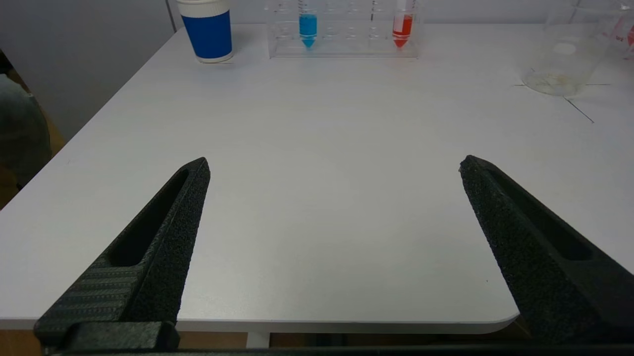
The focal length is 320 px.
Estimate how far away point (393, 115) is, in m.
0.391
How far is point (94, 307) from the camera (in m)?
0.064
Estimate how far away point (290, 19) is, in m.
0.540
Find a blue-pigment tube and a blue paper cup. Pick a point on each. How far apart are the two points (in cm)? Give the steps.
Blue-pigment tube: at (307, 27), depth ≈ 50.9 cm
Blue paper cup: at (208, 29), depth ≈ 47.5 cm
Offset in the image plane ≈ 14.9 cm
Depth offset = 50.9 − 47.5 = 3.4 cm
Total distance = √(offset in the image plane² + depth offset²) = √(14.9² + 3.4²) = 15.3 cm
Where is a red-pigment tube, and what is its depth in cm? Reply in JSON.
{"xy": [401, 27], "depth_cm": 50.0}
